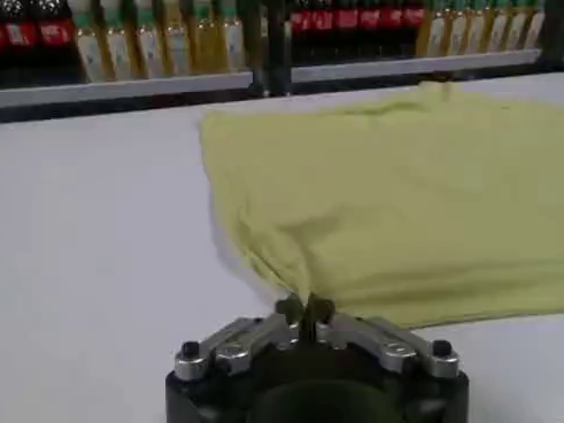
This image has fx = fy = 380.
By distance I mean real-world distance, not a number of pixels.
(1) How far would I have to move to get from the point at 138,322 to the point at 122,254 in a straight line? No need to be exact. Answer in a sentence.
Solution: A straight line from the point at 138,322 to the point at 122,254 would be 7 centimetres long.
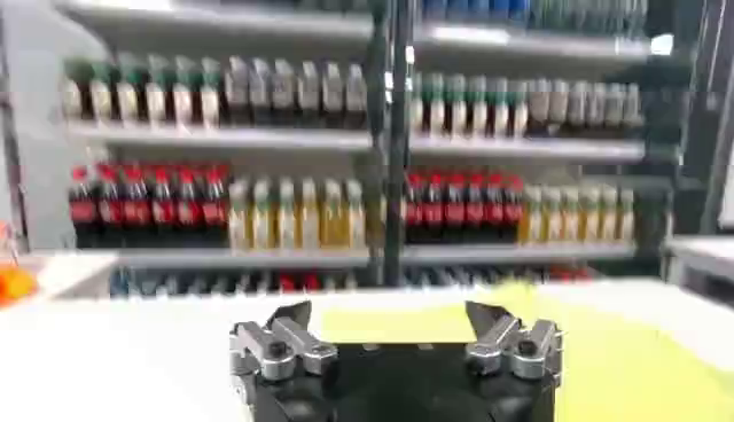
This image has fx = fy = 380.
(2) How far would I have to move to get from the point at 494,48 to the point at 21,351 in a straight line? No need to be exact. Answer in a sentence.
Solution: A straight line from the point at 494,48 to the point at 21,351 would be 104 centimetres long.
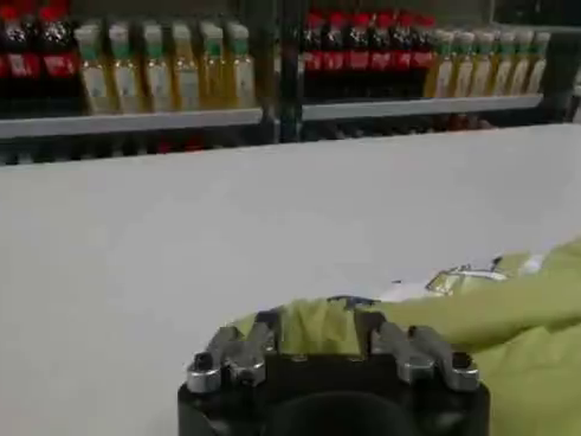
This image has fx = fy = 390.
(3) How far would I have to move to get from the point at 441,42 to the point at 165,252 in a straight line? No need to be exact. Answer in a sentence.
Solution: A straight line from the point at 441,42 to the point at 165,252 would be 115 centimetres long.
